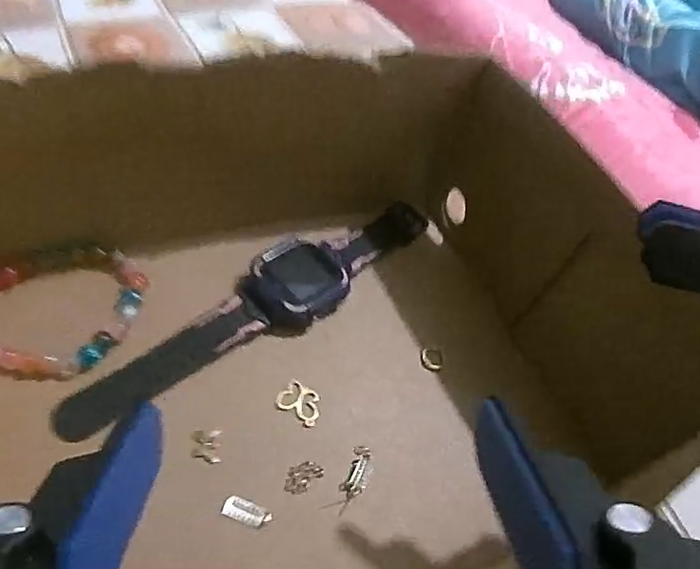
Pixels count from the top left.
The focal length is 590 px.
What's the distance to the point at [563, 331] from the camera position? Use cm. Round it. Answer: 29 centimeters
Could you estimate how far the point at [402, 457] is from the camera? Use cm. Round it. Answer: 26 centimeters
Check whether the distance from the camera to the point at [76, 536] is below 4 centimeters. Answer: no
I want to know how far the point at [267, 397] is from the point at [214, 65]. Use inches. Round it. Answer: 6 inches
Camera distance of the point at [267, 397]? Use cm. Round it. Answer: 26 centimeters
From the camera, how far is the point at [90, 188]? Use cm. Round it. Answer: 24 centimeters
